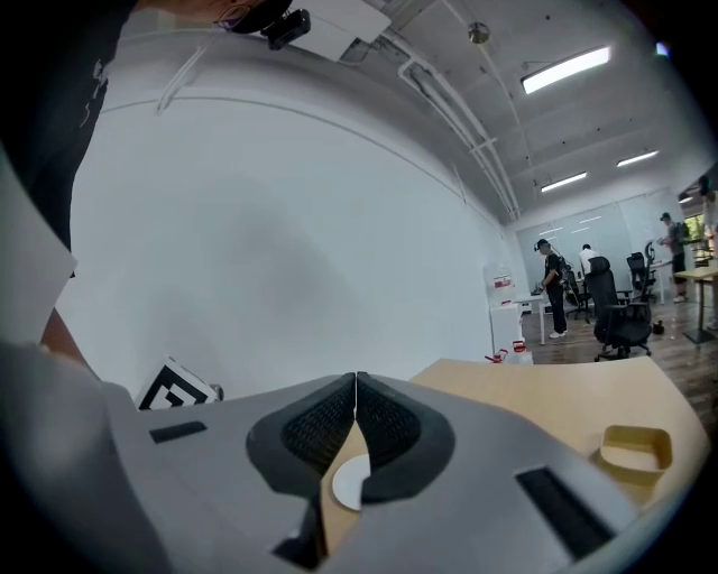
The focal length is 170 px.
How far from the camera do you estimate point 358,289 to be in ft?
2.010

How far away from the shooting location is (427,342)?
804mm

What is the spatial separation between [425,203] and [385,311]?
0.846 m

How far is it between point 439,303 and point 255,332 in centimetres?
90.3

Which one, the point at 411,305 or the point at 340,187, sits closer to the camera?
the point at 340,187

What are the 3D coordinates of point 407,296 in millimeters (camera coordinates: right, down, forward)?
(221, 44, 767)

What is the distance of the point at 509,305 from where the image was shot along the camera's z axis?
1331 mm

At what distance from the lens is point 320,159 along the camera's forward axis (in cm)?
60.7

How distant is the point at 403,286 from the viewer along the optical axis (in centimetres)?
76.1

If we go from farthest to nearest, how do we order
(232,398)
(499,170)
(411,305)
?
(499,170) > (411,305) > (232,398)

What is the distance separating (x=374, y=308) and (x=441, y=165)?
1.875 m

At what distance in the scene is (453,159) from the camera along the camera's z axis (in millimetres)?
1911

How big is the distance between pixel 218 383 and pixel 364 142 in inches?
48.49

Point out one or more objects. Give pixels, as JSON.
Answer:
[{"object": "plate", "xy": [348, 484]}, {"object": "container", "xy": [635, 447]}]

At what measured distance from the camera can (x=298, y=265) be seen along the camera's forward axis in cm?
49.9

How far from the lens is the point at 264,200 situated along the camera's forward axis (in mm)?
458

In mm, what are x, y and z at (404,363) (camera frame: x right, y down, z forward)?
(192, 332, 685)

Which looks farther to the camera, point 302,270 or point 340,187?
point 340,187
